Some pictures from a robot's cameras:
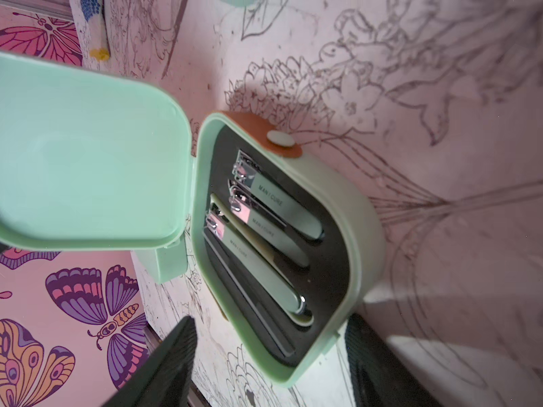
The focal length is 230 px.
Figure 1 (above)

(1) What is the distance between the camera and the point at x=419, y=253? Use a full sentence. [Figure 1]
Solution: The point at x=419, y=253 sits 7.3 centimetres from the camera.
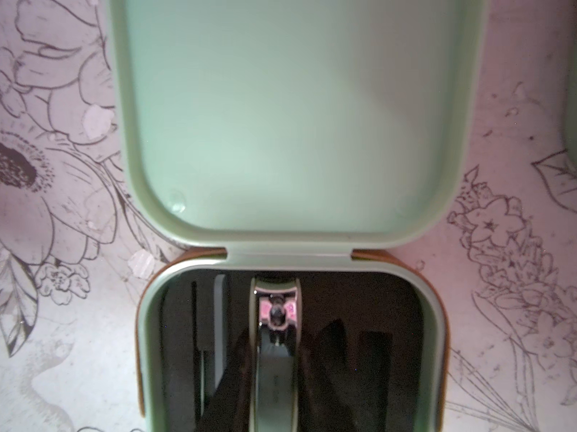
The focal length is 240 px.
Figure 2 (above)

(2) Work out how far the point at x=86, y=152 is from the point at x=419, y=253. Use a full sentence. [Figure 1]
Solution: The straight-line distance between the point at x=86, y=152 and the point at x=419, y=253 is 15.5 centimetres.
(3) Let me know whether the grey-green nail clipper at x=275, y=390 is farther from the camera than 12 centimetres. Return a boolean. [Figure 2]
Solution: False
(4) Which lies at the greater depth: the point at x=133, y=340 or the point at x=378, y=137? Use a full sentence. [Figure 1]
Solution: Of the point at x=133, y=340 and the point at x=378, y=137, the more distant from the viewpoint is the point at x=133, y=340.
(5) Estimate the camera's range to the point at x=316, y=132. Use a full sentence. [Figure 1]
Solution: The point at x=316, y=132 lies at roughly 9.2 centimetres from the camera.
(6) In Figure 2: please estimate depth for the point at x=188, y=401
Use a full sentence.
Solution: The camera sees the point at x=188, y=401 at a depth of 9.6 centimetres.
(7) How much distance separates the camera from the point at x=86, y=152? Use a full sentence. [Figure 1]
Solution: From the look of it, the point at x=86, y=152 is 11.8 centimetres from the camera.
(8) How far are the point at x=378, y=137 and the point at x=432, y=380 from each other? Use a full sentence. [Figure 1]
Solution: The point at x=378, y=137 and the point at x=432, y=380 sit about 7.9 centimetres from each other.
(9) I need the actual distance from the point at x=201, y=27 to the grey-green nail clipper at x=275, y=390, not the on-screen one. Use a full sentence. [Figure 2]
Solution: The direct distance between the point at x=201, y=27 and the grey-green nail clipper at x=275, y=390 works out to 10.2 centimetres.
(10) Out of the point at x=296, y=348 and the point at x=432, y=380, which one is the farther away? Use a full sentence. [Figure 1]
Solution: Between the point at x=296, y=348 and the point at x=432, y=380, the one lying at greater depth is the point at x=296, y=348.
